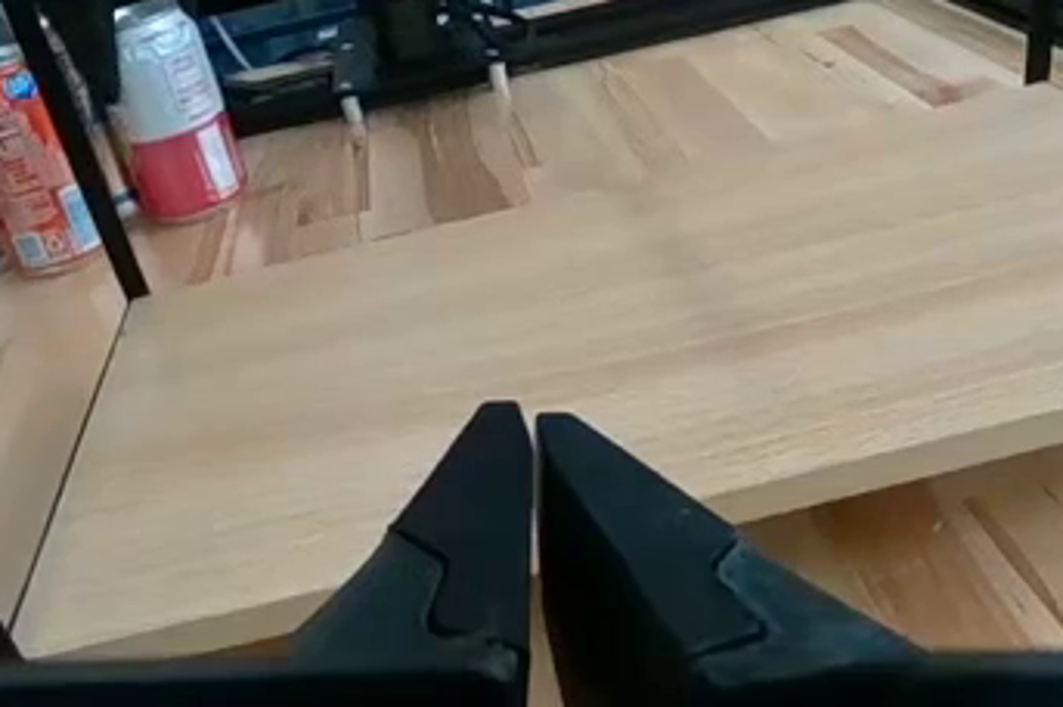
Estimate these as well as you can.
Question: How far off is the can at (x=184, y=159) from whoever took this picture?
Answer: About 23.8in from the camera.

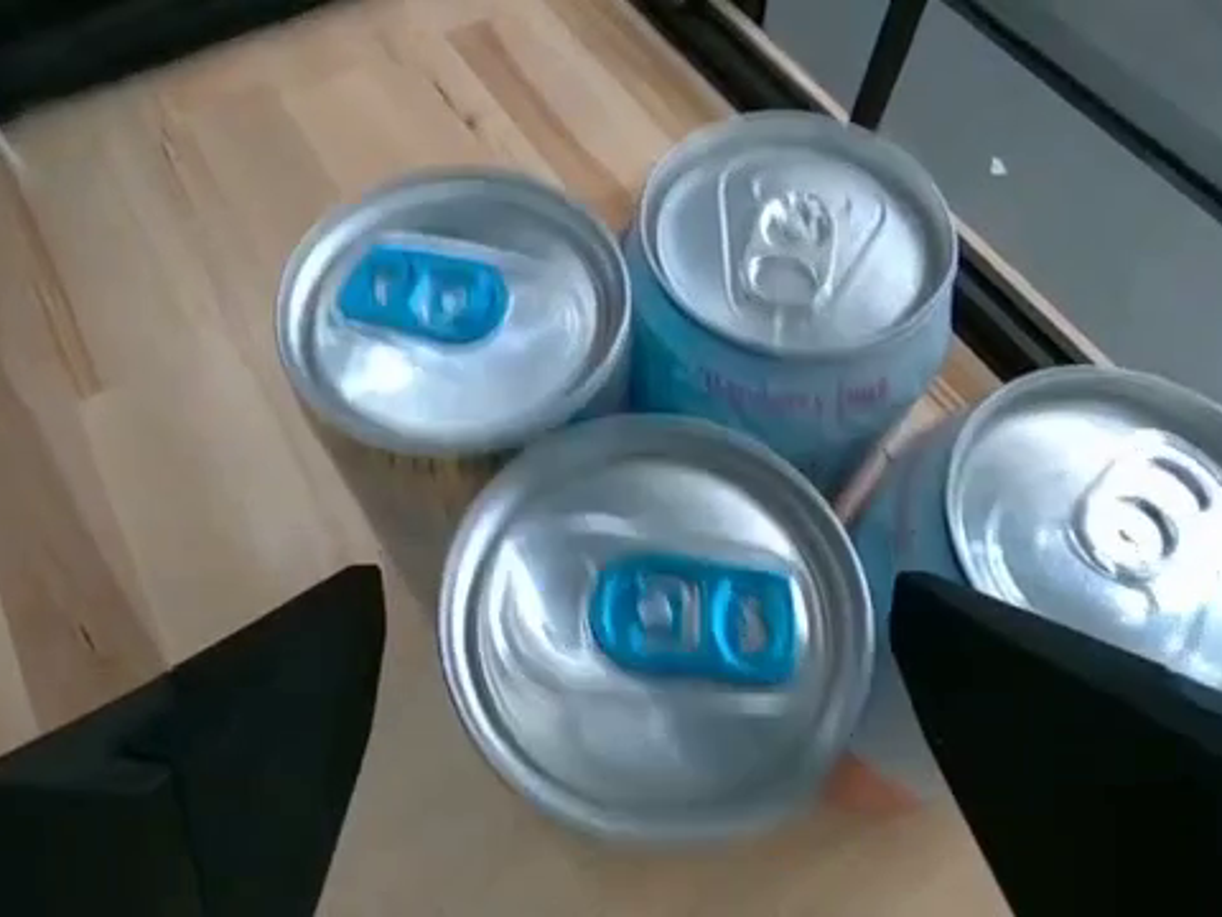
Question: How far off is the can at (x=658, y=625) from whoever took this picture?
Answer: About 3.9in from the camera.

